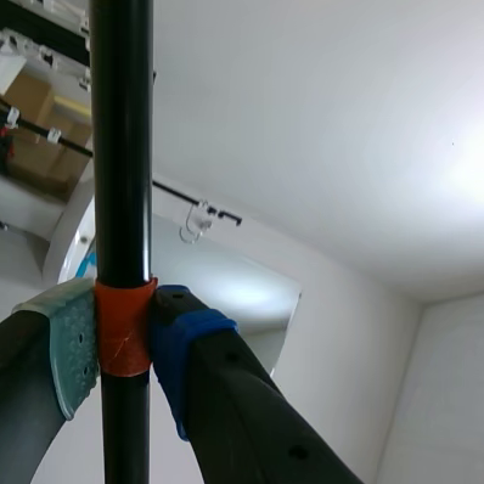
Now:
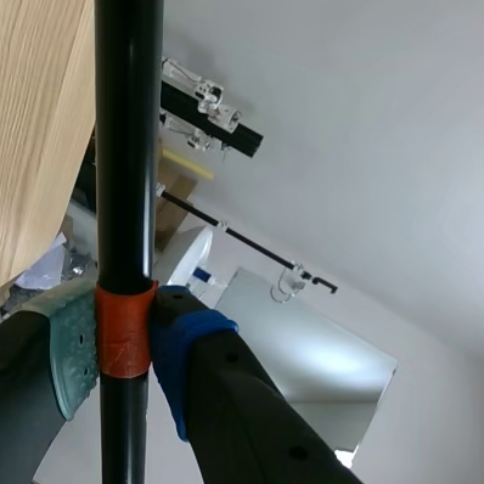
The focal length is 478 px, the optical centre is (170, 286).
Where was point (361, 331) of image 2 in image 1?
[268, 262]
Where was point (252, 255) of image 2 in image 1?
[158, 199]
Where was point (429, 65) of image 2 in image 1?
out of view
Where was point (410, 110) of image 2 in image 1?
[295, 38]
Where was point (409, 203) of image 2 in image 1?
[300, 133]
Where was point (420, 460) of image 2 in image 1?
[328, 372]
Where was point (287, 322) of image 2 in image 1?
[198, 261]
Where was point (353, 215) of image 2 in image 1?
[250, 150]
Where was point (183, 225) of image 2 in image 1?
[85, 174]
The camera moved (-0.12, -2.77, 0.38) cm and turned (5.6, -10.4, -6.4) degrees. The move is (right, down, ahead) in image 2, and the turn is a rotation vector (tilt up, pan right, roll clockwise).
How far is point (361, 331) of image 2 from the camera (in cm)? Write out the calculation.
In image 1: (268, 262)
Lens distortion: small
Without the rotation = (268, 262) rotated by (-5.6, 10.4, 6.4) degrees = (363, 326)
Shift in y = 326 - 331 = -5 px, too small to triangulate
Depth by eye ≈ 237.1 cm
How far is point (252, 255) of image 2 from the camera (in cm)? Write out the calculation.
In image 1: (158, 199)
Lens distortion: small
Without the rotation = (158, 199) rotated by (-5.6, 10.4, 6.4) degrees = (252, 250)
Shift in y = 250 - 255 = -5 px, too small to triangulate
Depth by eye ≈ 247.2 cm
